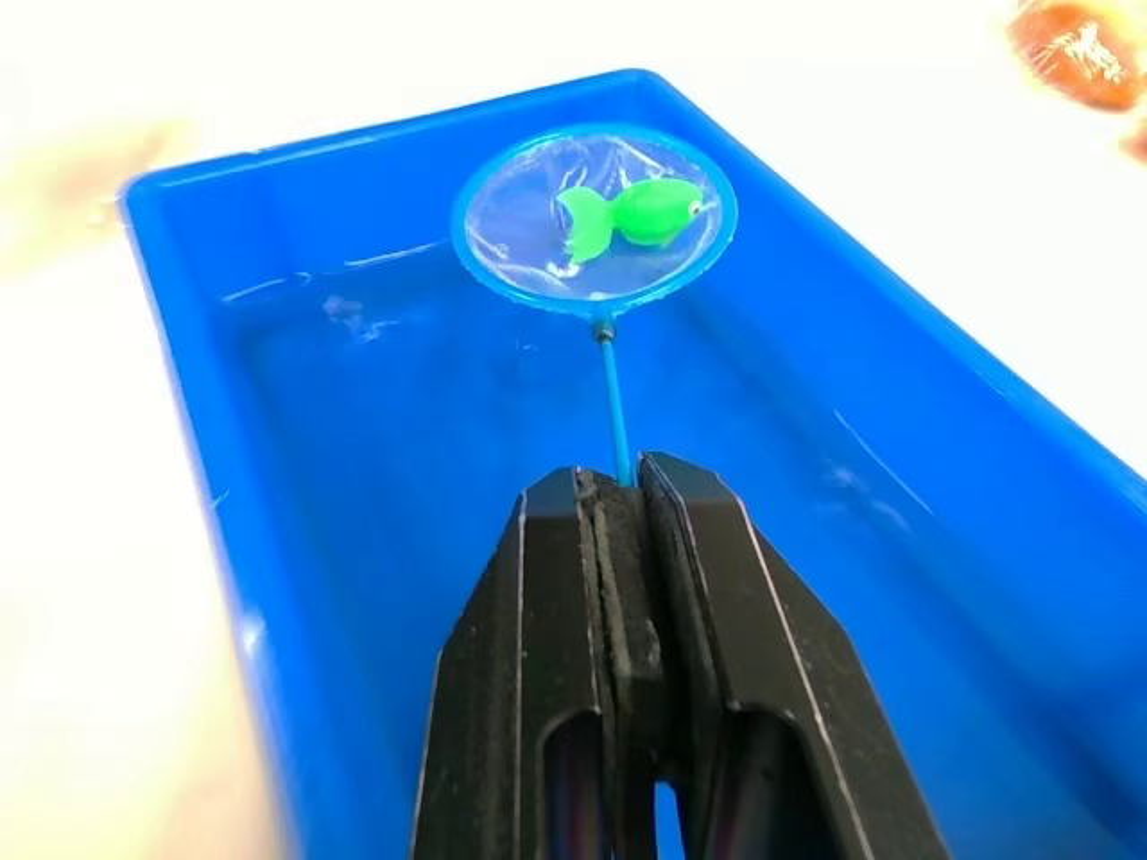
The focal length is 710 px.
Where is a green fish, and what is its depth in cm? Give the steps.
Location: (651, 210)
Edge pixels: (572, 226), (700, 208)
Size in the image = sqrt((700 - 572)**2 + (226 - 208)**2) = 129 px
Physical size ~ 3.2 cm
Depth = focal length * physical size / size in the image = 710 * 3.2 / 129 = 17.6 cm
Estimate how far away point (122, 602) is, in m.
0.188
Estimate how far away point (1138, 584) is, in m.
0.159
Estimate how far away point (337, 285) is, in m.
0.252
